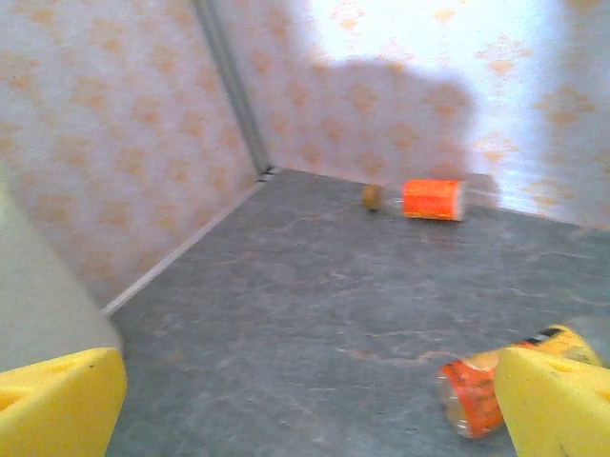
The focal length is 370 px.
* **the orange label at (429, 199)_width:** 7.6cm
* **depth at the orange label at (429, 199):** 53.6cm
